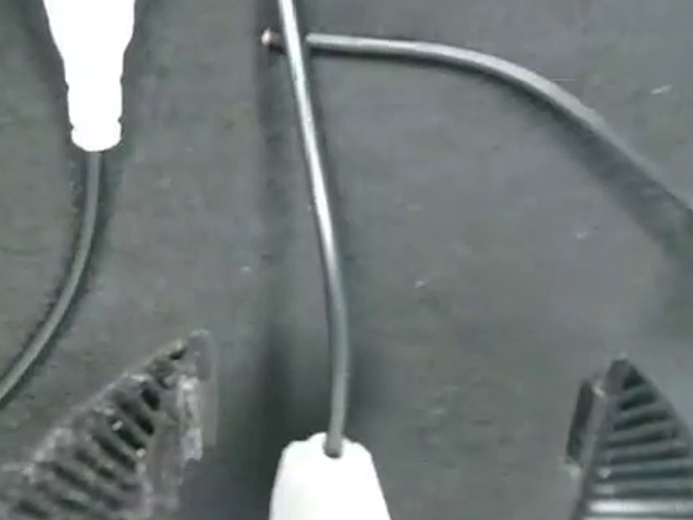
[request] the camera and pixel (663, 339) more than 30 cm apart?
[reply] no
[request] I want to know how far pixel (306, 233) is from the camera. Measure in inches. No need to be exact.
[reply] about 7 in
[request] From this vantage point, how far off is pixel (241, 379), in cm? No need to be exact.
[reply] about 17 cm
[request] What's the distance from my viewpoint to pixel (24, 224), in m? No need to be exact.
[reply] about 0.15 m
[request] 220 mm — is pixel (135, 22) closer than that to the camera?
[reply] yes
